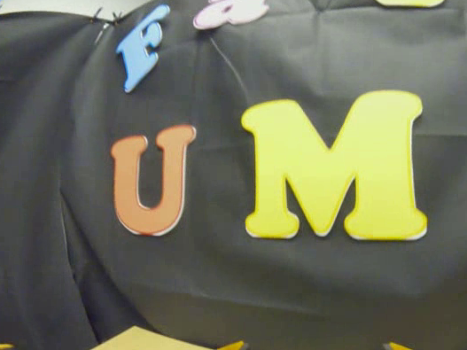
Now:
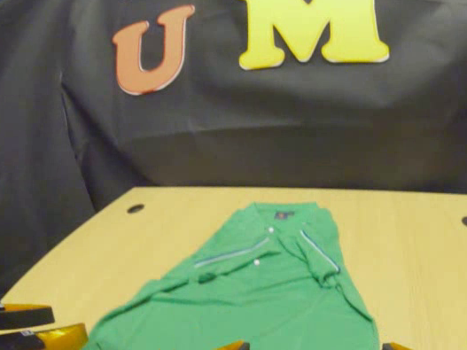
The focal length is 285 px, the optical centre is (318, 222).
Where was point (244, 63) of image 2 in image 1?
[251, 228]
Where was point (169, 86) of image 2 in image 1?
[169, 234]
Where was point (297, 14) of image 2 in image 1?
[315, 163]
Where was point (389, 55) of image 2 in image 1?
[426, 229]
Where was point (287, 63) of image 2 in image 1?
[302, 235]
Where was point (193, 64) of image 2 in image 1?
[194, 212]
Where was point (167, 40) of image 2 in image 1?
[166, 171]
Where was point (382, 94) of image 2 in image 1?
[414, 280]
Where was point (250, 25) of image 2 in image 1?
[258, 173]
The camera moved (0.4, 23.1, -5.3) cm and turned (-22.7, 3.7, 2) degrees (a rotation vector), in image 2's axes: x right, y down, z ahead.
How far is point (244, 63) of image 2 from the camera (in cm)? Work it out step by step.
Same point in image 1: (251, 228)
Lens distortion: too large to triangulate
Depth by eye ≈ 56.7 cm
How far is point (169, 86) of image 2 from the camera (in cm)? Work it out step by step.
Same point in image 1: (169, 234)
Lens distortion: too large to triangulate
Depth by eye ≈ 61.7 cm
